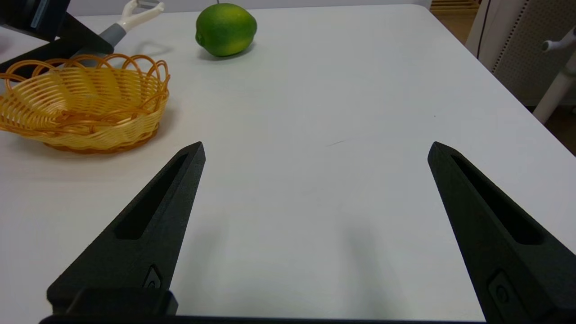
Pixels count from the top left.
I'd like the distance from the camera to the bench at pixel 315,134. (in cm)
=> Maybe 29.8 cm.
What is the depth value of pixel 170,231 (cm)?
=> Roughly 9.4 cm from the viewpoint.
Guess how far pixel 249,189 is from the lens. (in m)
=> It's roughly 0.246 m from the lens.
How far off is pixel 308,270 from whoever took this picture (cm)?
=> Maybe 19.4 cm.
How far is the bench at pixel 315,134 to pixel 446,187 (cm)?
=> It's about 19.0 cm.
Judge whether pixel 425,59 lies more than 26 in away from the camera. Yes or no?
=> no
